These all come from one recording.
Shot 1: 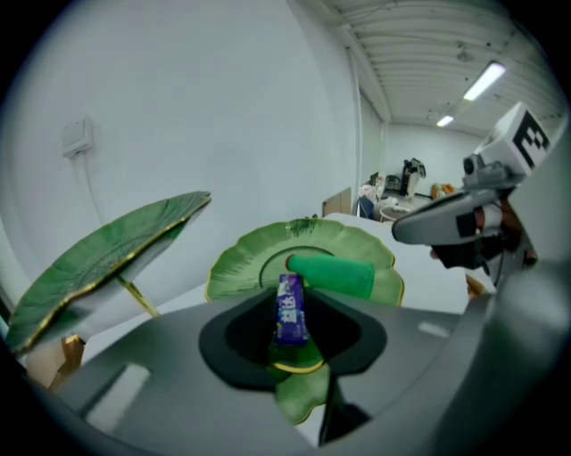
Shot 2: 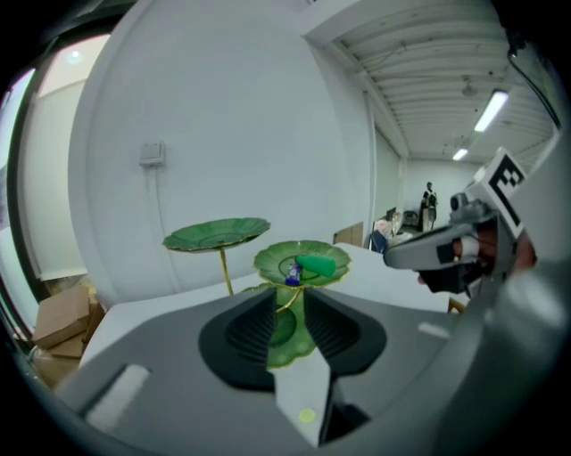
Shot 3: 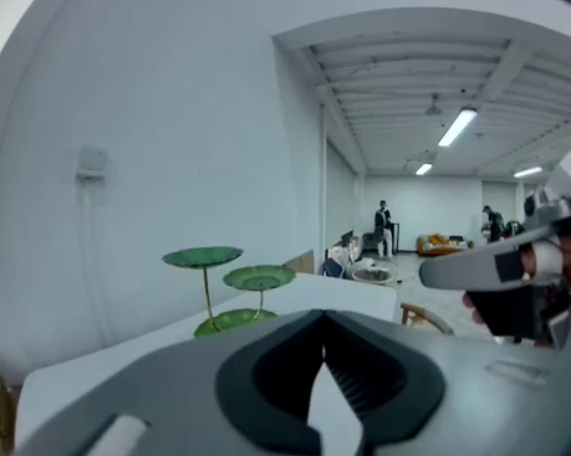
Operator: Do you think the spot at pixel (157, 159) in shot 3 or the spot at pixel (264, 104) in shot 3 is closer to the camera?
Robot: I'd say the spot at pixel (157, 159) in shot 3.
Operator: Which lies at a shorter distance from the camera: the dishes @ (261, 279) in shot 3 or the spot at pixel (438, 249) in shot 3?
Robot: The dishes @ (261, 279) in shot 3 is closest.
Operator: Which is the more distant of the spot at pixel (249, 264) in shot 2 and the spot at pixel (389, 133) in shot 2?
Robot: I'd go with the spot at pixel (389, 133) in shot 2.
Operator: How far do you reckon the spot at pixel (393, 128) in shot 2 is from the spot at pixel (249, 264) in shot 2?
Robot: Roughly 3.586 m in a straight line.
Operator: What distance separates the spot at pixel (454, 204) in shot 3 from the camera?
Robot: Estimated at 4.105 m.
